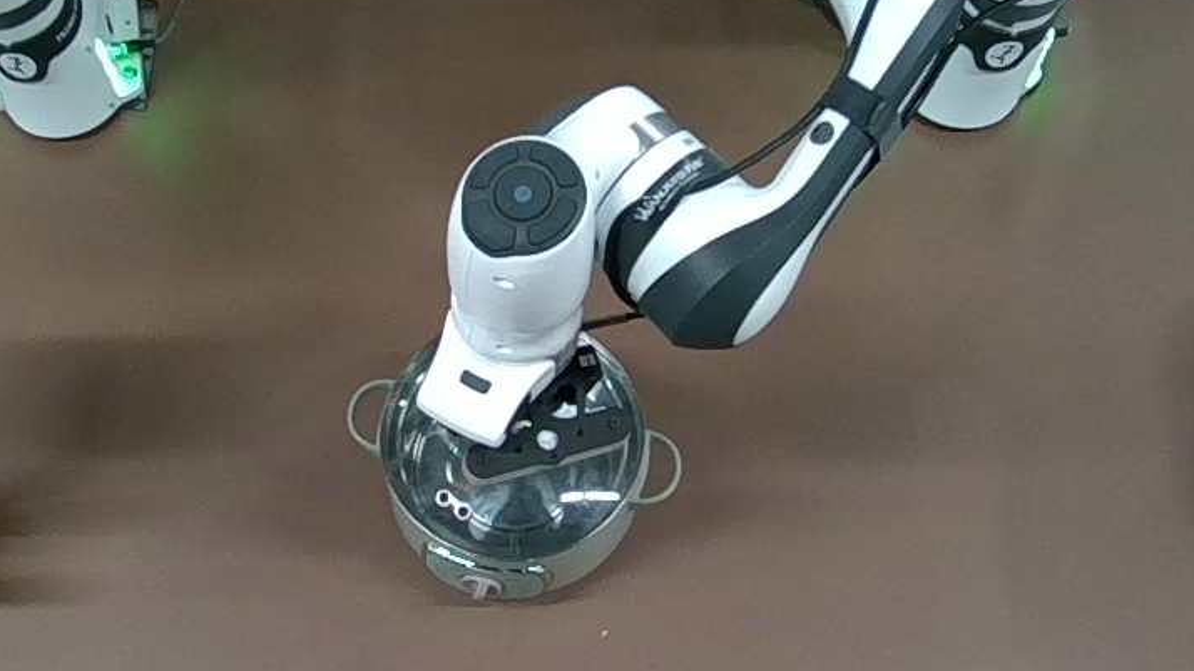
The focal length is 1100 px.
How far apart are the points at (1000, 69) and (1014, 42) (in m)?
0.045
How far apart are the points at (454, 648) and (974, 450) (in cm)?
56.6
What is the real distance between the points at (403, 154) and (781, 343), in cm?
47.4
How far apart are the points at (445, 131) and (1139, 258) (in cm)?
77.7
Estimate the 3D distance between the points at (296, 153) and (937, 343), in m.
0.741
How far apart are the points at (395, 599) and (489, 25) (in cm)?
70.1
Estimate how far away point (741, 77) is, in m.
1.285
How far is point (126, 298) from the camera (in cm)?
120.7
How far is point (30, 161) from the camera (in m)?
1.274
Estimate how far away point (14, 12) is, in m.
1.110
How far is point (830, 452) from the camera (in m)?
1.127
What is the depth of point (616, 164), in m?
0.624
